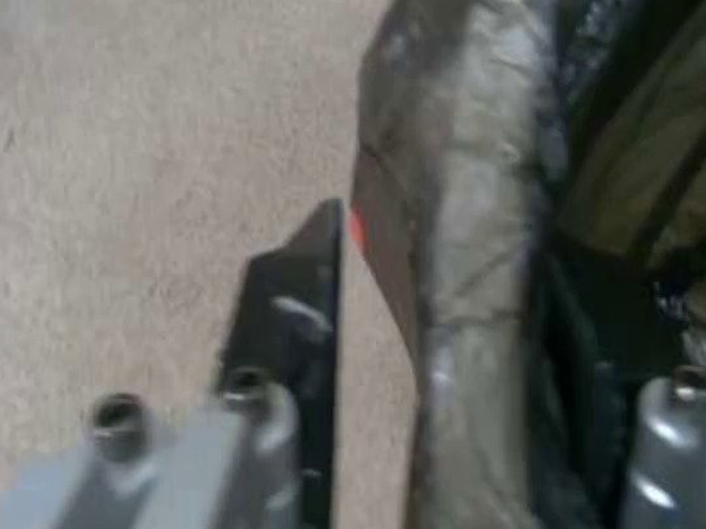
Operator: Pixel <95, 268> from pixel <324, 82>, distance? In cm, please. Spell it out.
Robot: sixteen centimetres
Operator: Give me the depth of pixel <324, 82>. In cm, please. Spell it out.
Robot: thirty-eight centimetres
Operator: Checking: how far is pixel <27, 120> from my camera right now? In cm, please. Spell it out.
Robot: thirty-eight centimetres
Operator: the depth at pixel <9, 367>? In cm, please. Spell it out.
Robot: thirty-four centimetres
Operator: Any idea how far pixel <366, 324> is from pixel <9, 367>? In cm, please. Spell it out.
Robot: nineteen centimetres
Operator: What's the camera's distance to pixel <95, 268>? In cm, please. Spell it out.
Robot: thirty-five centimetres
